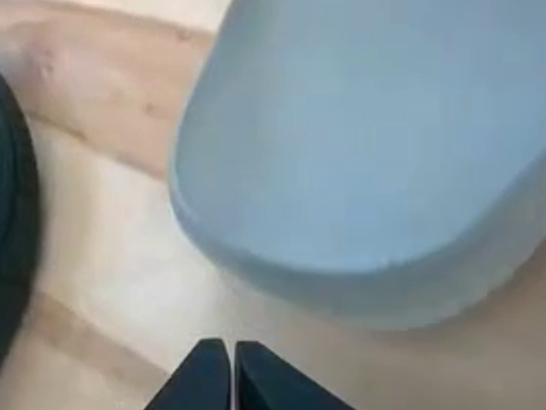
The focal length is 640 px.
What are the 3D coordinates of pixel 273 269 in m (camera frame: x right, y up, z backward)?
(0.000, -0.012, -0.121)

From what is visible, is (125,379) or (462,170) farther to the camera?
(125,379)

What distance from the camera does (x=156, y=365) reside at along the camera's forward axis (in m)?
0.16

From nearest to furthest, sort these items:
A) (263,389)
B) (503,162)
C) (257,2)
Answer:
1. (263,389)
2. (503,162)
3. (257,2)

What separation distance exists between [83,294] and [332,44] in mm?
96

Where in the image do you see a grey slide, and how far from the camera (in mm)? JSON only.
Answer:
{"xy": [444, 125], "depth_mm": 124}

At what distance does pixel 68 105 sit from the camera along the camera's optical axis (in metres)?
0.20

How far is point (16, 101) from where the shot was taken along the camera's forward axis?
19.4 centimetres

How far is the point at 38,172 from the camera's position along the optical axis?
19.2 cm

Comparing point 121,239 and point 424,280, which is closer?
point 424,280

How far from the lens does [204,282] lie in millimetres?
163

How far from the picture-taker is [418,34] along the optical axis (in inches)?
5.23

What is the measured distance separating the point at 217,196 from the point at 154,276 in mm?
51

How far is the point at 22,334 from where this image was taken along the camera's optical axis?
0.18 m

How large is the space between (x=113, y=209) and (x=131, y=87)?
38mm

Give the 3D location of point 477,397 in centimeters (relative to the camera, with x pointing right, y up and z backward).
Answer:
(4.0, -3.8, -13.0)

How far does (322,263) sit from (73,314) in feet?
0.29

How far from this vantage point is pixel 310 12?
143 mm
